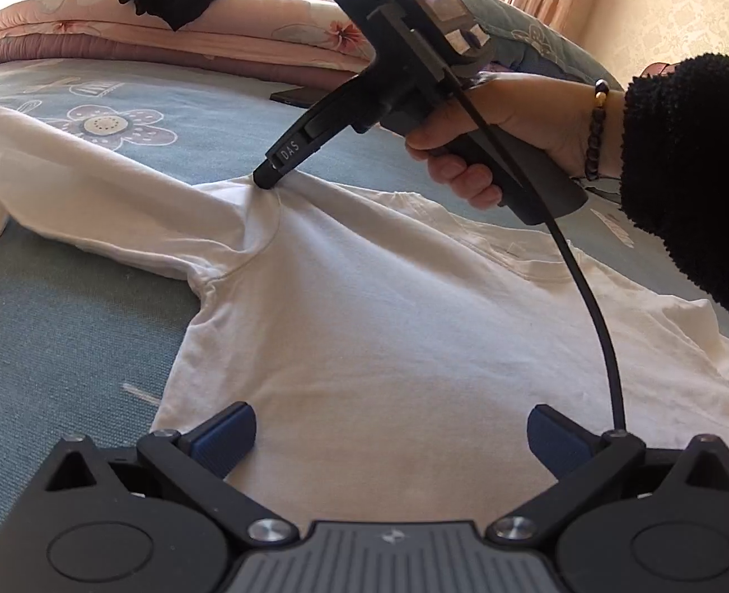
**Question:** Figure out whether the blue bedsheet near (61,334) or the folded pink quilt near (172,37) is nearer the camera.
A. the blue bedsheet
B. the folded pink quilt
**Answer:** A

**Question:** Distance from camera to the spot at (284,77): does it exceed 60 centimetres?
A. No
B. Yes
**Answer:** B

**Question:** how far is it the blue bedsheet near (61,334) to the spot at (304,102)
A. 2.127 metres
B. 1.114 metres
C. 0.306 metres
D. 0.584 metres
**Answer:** D

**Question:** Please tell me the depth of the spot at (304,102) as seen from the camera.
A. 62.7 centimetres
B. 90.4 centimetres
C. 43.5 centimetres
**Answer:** A

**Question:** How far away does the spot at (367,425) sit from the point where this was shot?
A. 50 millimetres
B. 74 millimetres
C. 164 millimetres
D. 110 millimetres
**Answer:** C

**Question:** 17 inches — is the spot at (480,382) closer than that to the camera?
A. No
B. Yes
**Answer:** B

